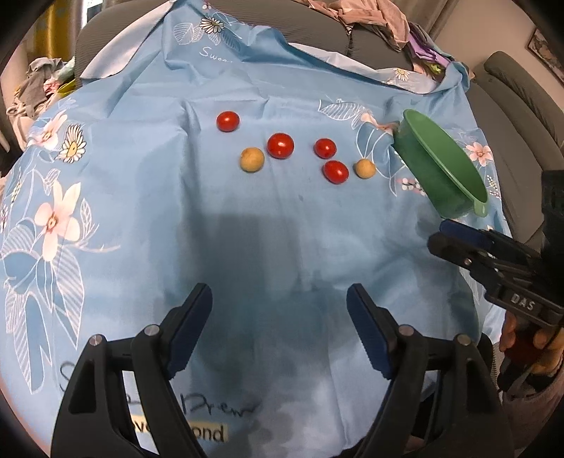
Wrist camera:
Query: Guess how far the blue floral cloth seen at (105, 148) is from the lens. (Unit: centimeters)
Result: Looks like 17.2 centimetres.
Query: whats closer to the camera the green bowl seen at (440, 165) or point (375, 396)
Result: Point (375, 396), by the look of it.
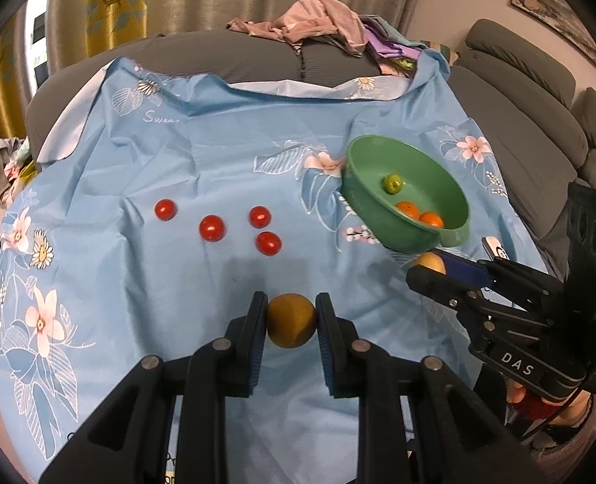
Query: Guess how far the brown fruit seen at (292, 321) is from the lens. (Unit: centimeters)
Result: Looks like 10.2 centimetres.
Query: whats closer to the camera point (366, 98) or point (394, 341)
Result: Point (394, 341), by the look of it.
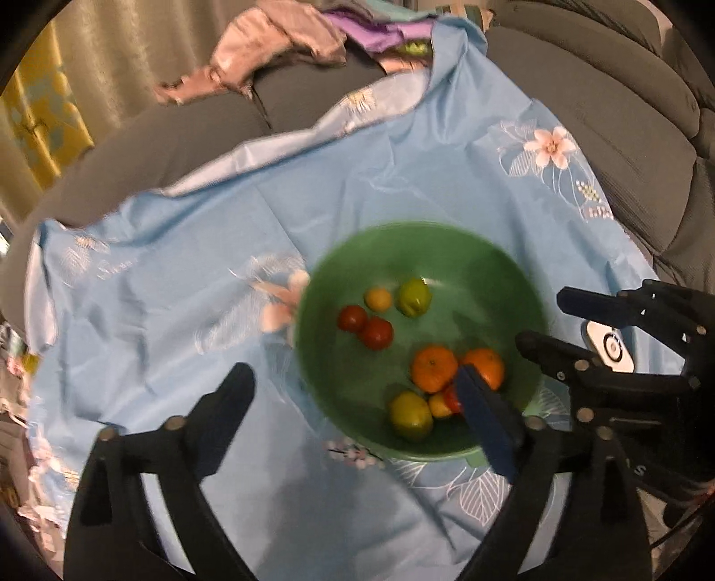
Query: Guess how far the green fruit seen at (414, 297) is from the lens. (Unit: centimeters)
Result: Looks like 26.1 centimetres.
Query: whats closer to the camera point (174, 340) or the yellow fruit seen at (410, 416)
Result: The yellow fruit seen at (410, 416), by the look of it.
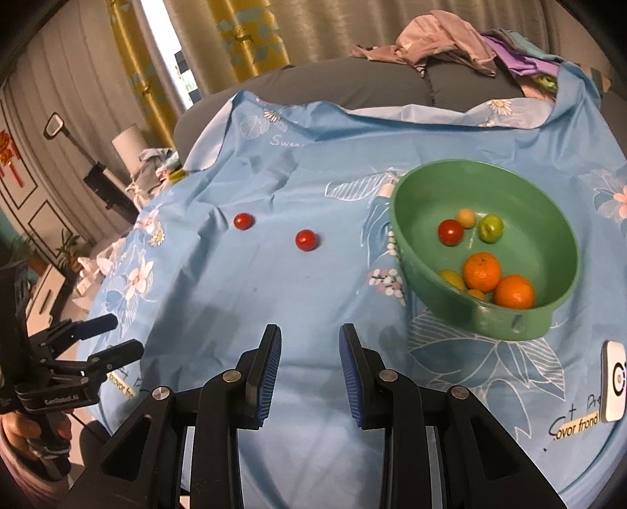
Query: Guess how far point (303, 432) is from the lens. (Unit: centimeters)
Result: Looks like 16.6 centimetres.
Query: whats closer to the camera point (112, 183) or point (304, 121)
Result: Point (304, 121), by the look of it.
